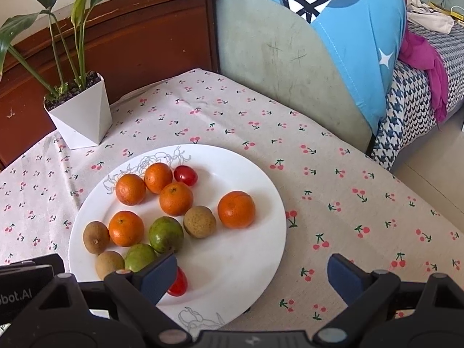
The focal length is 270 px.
Question: I need the width of the orange near x=236, y=209. I need it in cm. Leave out the unit.
Answer: 3.1

Question: I'd like to know which is nearer the camera: the red tomato near x=184, y=174 or the orange near x=236, y=209.
Answer: orange

Question: distance camera the kiwi near x=95, y=237
I need it in cm. Leave out the unit.
Answer: 20.4

